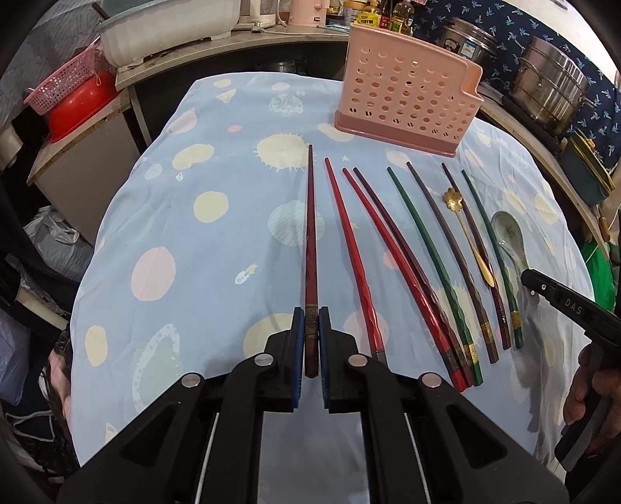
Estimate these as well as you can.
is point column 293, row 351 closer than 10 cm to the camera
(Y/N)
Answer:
Y
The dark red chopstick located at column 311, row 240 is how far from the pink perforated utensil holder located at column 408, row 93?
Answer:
That's roughly 21.8 cm.
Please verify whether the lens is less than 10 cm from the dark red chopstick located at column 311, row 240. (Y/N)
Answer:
N
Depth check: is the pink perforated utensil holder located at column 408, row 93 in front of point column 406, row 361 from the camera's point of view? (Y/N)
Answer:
N
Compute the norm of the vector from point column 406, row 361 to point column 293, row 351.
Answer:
approx 11.4 cm
